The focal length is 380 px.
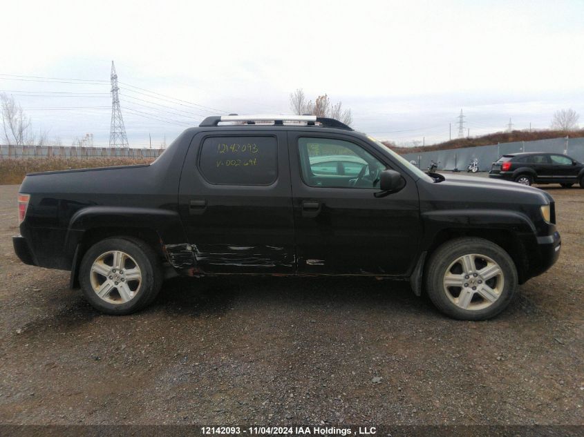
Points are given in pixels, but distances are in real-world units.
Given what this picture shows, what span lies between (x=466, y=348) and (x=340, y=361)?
997 mm

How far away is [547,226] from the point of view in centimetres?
337

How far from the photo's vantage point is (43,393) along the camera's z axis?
241cm

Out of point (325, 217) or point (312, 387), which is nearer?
point (312, 387)

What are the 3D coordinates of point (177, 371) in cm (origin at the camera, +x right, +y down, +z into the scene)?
(-80, 107, 264)

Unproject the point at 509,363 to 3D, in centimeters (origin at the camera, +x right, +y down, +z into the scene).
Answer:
(155, 104, 270)

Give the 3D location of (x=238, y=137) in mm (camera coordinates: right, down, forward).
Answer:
(-505, -764, 3535)

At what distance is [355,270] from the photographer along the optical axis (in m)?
3.47

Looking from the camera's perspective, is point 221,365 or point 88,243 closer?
point 221,365

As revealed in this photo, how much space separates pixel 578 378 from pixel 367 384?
1.41 meters

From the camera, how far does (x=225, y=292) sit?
4125 millimetres

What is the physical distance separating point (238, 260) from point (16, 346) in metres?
1.86

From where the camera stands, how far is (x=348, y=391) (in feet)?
7.87

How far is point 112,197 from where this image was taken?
11.3 feet

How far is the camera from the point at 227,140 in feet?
11.6

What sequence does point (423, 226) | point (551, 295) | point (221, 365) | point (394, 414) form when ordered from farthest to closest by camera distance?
1. point (551, 295)
2. point (423, 226)
3. point (221, 365)
4. point (394, 414)

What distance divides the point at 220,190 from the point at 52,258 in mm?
1742

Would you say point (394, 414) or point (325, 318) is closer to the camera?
point (394, 414)

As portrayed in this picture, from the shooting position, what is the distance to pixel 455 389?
2418 mm

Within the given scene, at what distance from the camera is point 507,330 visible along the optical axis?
3191 mm

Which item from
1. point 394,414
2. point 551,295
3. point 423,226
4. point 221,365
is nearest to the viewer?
point 394,414

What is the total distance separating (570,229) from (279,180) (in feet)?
21.4

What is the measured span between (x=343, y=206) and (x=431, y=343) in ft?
4.33
